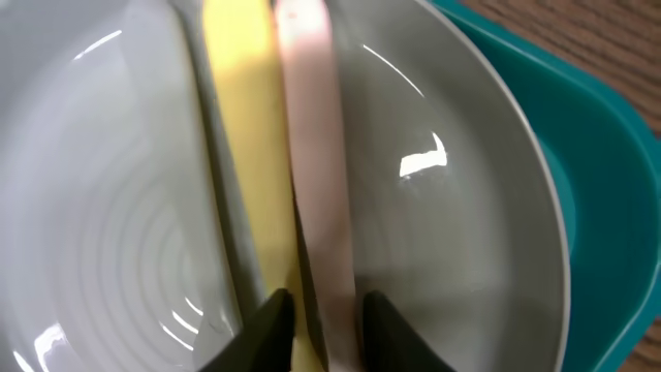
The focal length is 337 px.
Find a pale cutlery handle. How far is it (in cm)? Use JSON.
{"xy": [311, 155], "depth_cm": 9.0}
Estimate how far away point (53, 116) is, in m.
0.102
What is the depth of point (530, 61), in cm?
8.2
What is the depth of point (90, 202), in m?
0.104
